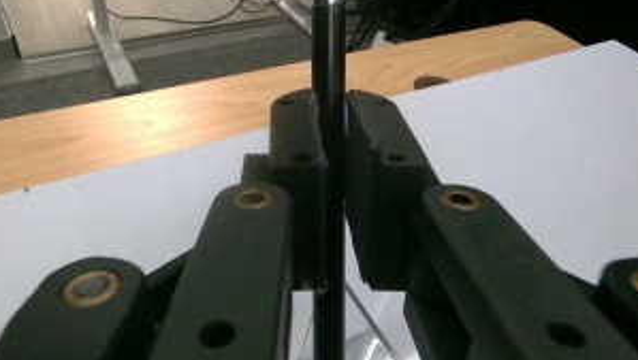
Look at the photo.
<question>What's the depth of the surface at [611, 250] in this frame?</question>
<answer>0.297 m</answer>
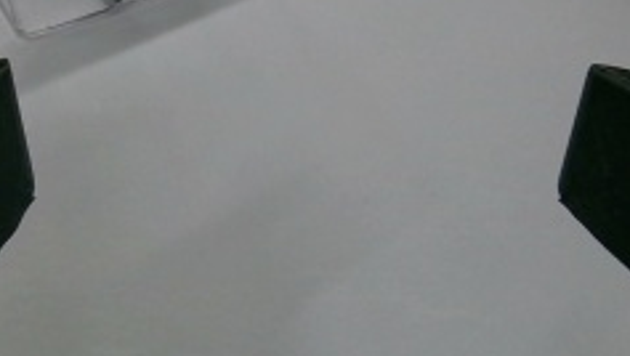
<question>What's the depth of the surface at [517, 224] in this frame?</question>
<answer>0.240 m</answer>
